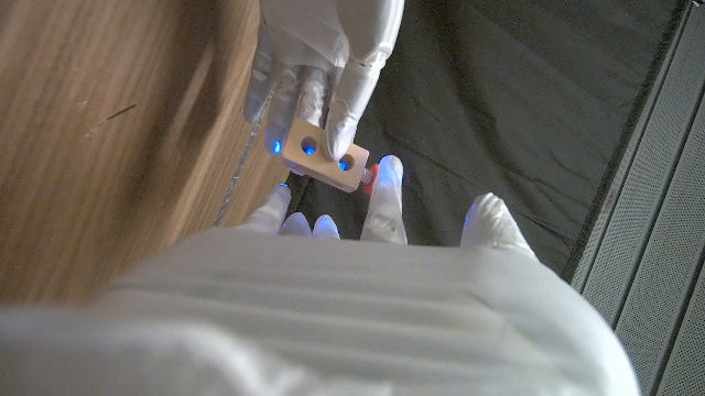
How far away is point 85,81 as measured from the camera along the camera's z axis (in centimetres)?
14.7

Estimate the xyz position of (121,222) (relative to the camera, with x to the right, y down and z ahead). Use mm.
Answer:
(-203, 13, 212)

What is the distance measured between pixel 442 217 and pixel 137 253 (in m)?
0.626

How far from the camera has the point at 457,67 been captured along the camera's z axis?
67.5 centimetres

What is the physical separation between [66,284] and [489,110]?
0.826 m

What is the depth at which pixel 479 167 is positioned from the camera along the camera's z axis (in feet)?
2.235

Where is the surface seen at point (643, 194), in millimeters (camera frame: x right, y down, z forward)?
(1431, -56, 1223)

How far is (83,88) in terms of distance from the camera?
0.147 meters

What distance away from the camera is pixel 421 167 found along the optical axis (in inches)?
26.36

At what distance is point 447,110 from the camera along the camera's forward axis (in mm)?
674

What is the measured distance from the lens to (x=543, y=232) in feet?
2.279

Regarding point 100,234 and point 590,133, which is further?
point 590,133

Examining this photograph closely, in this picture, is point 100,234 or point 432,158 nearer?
point 100,234

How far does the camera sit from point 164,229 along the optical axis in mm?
267

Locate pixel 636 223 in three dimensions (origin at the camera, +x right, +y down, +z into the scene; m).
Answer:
(1.383, 0.080, 1.215)

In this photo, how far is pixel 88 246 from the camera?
19.1 centimetres

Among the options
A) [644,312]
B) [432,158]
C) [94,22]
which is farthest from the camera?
[644,312]

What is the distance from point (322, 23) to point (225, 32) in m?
0.124

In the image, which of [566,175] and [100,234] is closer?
[100,234]

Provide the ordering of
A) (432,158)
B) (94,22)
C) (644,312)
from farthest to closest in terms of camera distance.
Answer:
1. (644,312)
2. (432,158)
3. (94,22)

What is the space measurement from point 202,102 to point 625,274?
1.813 metres

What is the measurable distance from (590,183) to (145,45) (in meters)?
0.974

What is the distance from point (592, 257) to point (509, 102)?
104.0 centimetres
